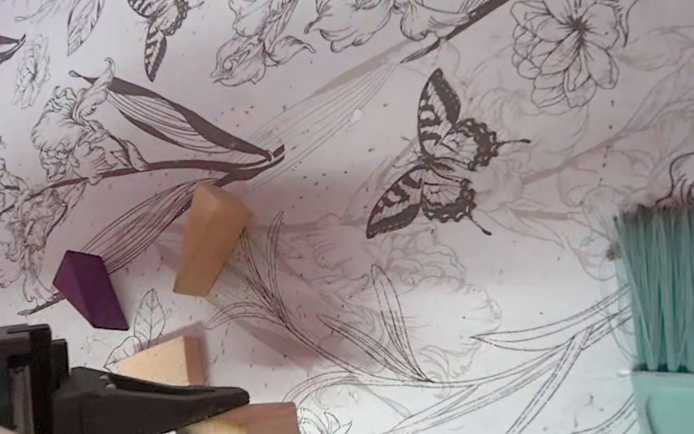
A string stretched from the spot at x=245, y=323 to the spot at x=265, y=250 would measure 4.3cm.
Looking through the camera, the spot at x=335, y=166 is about 32.4cm away.
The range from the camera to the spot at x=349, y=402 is 28.9cm.
